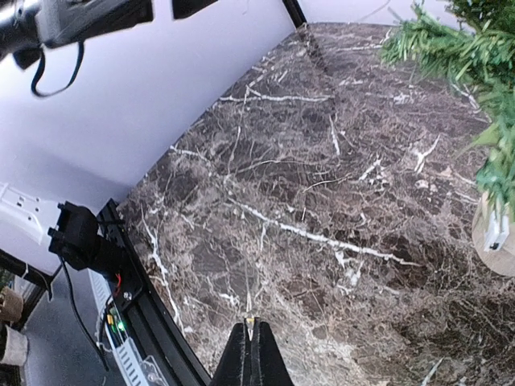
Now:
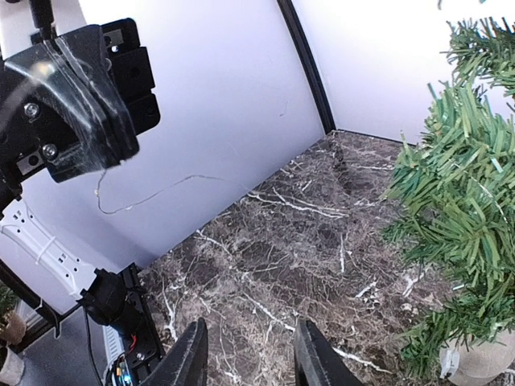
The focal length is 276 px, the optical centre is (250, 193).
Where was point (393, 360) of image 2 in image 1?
[418, 249]
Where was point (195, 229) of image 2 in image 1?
[168, 146]
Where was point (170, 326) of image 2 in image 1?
[154, 254]
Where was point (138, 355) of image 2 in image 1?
[125, 294]
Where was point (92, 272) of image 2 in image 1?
[56, 207]
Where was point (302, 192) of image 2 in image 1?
[278, 83]
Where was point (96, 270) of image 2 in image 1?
[60, 205]
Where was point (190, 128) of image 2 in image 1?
[144, 39]
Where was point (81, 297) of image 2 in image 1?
[50, 238]
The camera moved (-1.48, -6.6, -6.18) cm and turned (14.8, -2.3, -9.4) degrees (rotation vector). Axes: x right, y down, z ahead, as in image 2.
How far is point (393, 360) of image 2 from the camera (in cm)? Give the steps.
Same point in image 1: (418, 249)
Lens distortion: too large to triangulate
Depth by eye ≈ 27.2 cm
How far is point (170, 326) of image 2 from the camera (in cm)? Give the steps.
Same point in image 1: (154, 254)
Lens distortion: too large to triangulate
Depth by eye ≈ 46.1 cm
